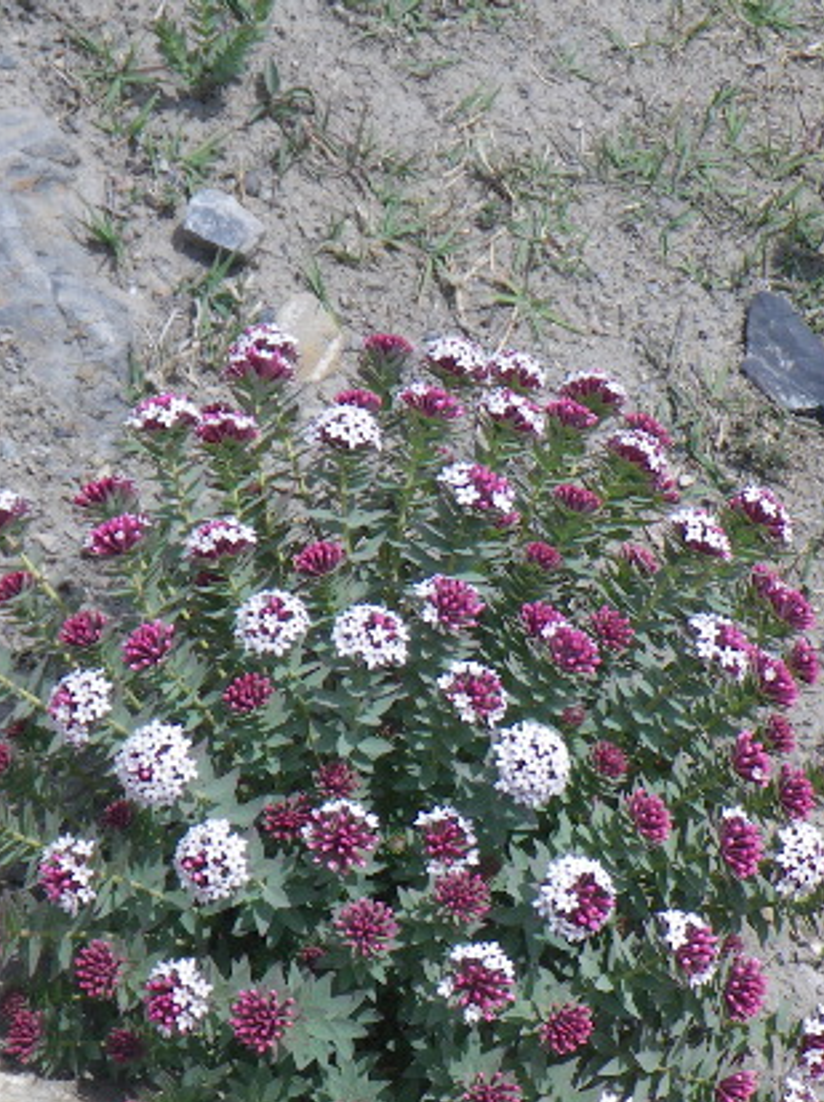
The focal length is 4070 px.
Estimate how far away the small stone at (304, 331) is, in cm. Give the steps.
Opposite edges: (294, 292), (327, 376)
Physical size ≈ 4.7 cm
Apparent size = √((327 − 294)² + (376 − 292)²) = 90 px
Depth = focal length × physical size / apparent size = 4070 × 4.7 / 90 = 212.5 cm
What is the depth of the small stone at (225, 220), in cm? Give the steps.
Opposite edges: (183, 208), (261, 242)
Physical size ≈ 4.6 cm
Apparent size = √((261 − 183)² + (242 − 208)²) = 85 px
Depth = focal length × physical size / apparent size = 4070 × 4.6 / 85 = 220.3 cm
